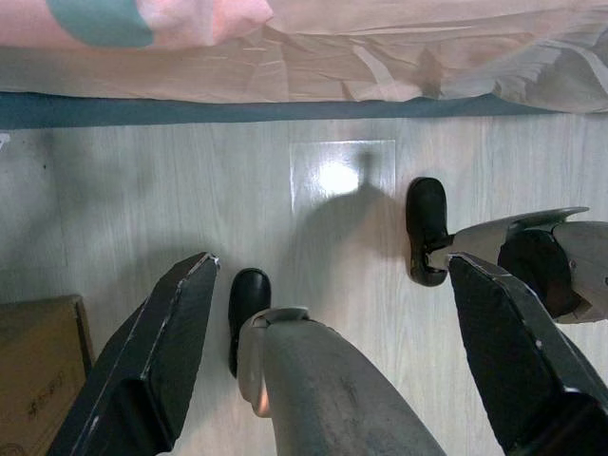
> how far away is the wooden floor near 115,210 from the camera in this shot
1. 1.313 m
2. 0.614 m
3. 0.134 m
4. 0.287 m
2. 0.614 m
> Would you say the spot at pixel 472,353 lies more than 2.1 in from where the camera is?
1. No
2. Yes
2. Yes
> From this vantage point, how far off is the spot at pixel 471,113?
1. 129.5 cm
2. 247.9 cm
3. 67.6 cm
3. 67.6 cm
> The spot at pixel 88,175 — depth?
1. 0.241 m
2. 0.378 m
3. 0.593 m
3. 0.593 m
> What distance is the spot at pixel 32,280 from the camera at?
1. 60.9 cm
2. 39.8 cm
1. 60.9 cm
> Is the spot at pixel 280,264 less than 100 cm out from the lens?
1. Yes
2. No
1. Yes
